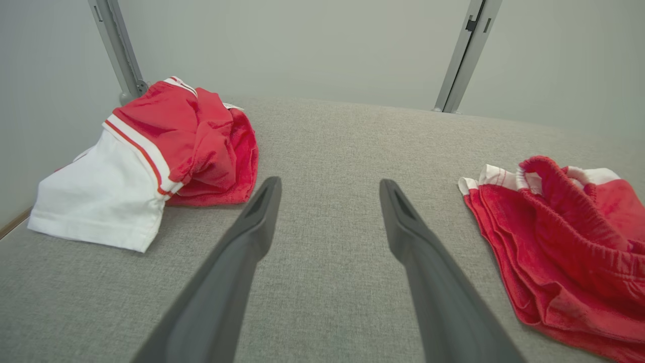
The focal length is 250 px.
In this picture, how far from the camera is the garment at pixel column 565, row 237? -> 0.167 m.
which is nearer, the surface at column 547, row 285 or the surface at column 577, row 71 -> The surface at column 547, row 285.
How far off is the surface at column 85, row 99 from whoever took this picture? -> 0.561 m.
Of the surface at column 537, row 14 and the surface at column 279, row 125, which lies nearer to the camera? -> The surface at column 279, row 125.
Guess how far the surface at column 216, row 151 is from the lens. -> 0.192 m.
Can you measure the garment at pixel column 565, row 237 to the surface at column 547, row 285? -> 0.041 m.
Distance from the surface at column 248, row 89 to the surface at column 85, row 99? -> 0.405 m.
